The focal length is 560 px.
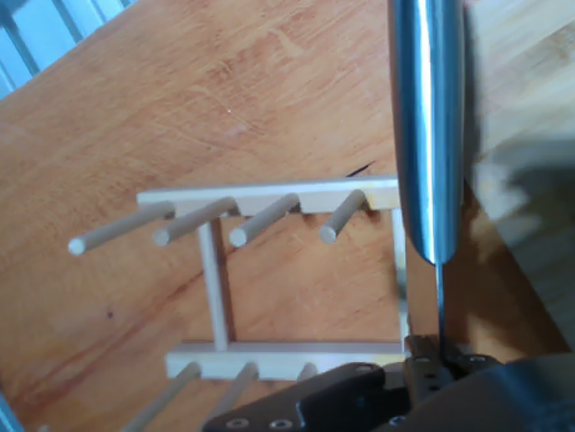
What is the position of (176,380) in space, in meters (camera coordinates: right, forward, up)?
(-0.082, 0.426, -0.122)

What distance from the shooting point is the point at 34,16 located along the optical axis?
1.348 ft

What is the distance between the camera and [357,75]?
0.348 metres

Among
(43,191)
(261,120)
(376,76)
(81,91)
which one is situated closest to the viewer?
(376,76)

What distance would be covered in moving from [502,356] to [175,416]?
0.252m

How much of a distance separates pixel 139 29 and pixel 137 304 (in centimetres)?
19.7

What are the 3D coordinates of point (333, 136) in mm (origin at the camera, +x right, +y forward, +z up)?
(30, 361, 51)

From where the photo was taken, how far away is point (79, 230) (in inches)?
17.17

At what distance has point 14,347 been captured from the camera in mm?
481

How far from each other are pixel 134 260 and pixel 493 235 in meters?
0.256

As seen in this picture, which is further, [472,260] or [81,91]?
[81,91]

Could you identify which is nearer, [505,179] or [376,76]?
[505,179]

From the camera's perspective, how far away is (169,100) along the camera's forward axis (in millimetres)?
391

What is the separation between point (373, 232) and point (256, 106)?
0.370 ft

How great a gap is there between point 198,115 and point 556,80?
0.735 ft

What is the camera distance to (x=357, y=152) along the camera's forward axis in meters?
0.358

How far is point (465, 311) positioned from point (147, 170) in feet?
0.782

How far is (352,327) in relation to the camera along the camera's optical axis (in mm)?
386

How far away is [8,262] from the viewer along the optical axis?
463mm

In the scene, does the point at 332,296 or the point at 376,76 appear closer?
the point at 376,76

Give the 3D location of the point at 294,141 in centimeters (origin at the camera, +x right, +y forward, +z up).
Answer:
(0.5, 37.0, 4.9)

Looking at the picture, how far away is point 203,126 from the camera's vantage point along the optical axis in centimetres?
38.7

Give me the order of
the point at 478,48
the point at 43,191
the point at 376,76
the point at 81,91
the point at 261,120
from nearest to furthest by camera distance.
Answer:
the point at 478,48 → the point at 376,76 → the point at 261,120 → the point at 81,91 → the point at 43,191
